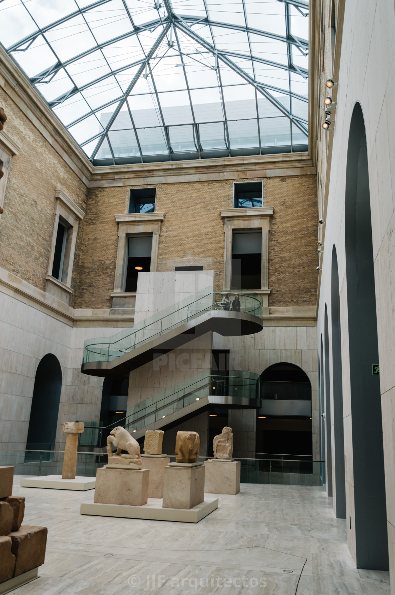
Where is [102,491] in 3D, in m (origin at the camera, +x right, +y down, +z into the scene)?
(-2.08, 4.24, 10.50)

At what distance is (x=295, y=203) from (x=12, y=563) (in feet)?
78.7

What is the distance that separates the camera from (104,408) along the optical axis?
1016 inches

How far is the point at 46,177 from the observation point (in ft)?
79.6

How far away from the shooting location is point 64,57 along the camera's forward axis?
23016 mm

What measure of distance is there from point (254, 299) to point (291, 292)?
439cm

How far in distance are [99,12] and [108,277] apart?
13034 millimetres

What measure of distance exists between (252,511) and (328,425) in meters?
3.24

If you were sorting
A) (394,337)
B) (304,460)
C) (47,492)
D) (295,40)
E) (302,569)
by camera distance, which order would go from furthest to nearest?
(295,40)
(304,460)
(47,492)
(302,569)
(394,337)

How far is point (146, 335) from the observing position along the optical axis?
70.1 ft

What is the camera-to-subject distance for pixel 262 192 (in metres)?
27.5

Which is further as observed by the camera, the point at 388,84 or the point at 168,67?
the point at 168,67

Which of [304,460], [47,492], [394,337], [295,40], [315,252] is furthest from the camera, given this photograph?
[315,252]

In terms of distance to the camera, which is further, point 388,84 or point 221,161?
point 221,161

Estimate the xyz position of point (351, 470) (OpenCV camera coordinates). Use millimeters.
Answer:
(2284, 2564, 7117)

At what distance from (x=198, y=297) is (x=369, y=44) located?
16.9 m

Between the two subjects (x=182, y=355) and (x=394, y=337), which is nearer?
(x=394, y=337)

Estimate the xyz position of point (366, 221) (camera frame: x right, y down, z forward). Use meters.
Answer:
(2.66, -1.19, 7.53)

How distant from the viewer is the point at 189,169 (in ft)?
92.5

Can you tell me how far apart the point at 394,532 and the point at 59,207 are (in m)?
24.5

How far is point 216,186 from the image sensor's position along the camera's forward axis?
27797 mm

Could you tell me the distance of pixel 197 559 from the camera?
6.89 m

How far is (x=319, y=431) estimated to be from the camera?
73.2ft
